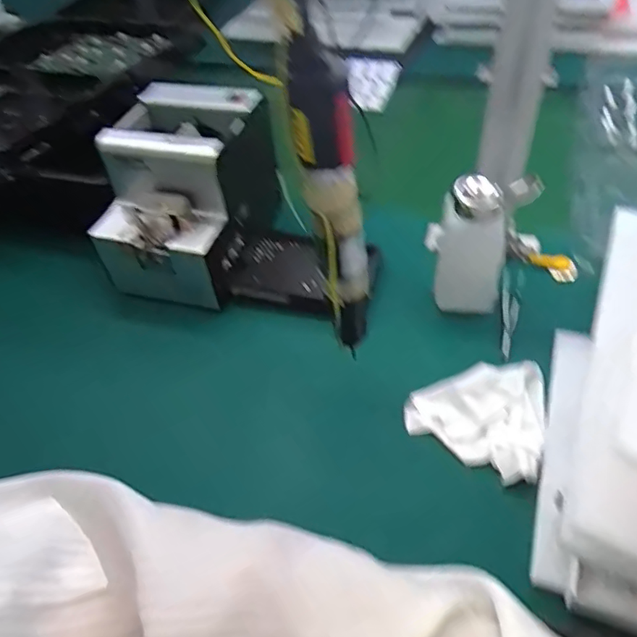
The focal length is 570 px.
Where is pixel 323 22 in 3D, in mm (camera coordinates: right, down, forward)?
(7, -398, 769)

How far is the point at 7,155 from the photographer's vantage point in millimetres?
611

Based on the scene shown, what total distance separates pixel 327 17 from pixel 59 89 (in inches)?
14.61

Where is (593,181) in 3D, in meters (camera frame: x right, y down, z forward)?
(0.314, -0.156, 0.652)

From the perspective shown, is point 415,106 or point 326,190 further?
point 415,106

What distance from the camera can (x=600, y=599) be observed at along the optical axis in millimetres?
354

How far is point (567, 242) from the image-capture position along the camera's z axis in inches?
23.88

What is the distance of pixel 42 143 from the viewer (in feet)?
2.158

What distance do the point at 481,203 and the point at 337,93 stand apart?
8.72 inches

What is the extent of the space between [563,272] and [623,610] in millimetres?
319

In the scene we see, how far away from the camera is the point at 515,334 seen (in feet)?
1.695

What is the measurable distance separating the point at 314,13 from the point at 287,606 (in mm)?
708

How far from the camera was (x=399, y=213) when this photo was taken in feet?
3.167

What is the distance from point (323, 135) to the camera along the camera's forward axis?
31.3 centimetres

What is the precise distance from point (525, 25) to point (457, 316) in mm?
250

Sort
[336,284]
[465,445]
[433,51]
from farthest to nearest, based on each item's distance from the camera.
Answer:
1. [433,51]
2. [465,445]
3. [336,284]

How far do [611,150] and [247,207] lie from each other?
46.2 centimetres

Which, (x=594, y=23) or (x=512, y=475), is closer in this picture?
(x=512, y=475)

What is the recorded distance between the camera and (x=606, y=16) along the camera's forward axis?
0.869m

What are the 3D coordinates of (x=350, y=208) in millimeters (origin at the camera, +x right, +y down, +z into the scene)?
(20, -68, 355)

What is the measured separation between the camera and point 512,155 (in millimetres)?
502

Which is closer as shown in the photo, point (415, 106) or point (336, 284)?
point (336, 284)

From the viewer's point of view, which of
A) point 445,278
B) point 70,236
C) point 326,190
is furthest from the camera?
point 70,236
